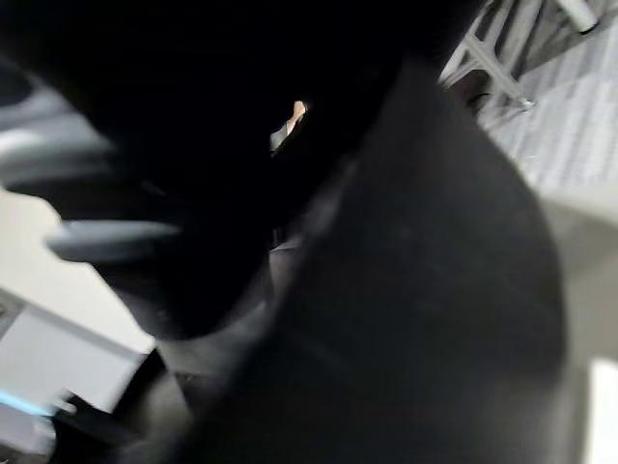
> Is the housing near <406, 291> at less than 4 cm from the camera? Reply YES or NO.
NO.
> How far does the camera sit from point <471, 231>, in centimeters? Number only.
7.7
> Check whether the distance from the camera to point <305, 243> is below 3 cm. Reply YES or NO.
NO.
